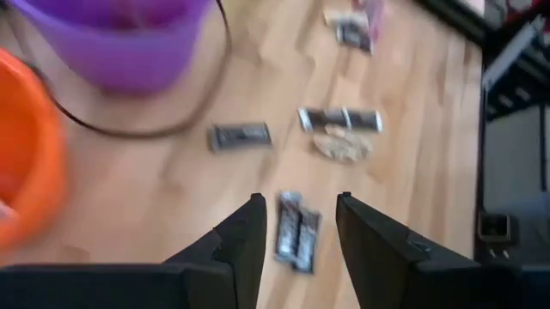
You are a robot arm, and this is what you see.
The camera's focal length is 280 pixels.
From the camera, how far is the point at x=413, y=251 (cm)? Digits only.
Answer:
6.3
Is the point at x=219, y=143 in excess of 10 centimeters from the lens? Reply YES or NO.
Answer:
YES
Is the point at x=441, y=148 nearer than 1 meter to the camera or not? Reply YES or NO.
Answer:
YES
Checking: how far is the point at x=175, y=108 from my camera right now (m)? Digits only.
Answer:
0.346
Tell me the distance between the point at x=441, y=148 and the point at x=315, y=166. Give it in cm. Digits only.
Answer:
26.2
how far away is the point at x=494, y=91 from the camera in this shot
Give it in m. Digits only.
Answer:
0.642
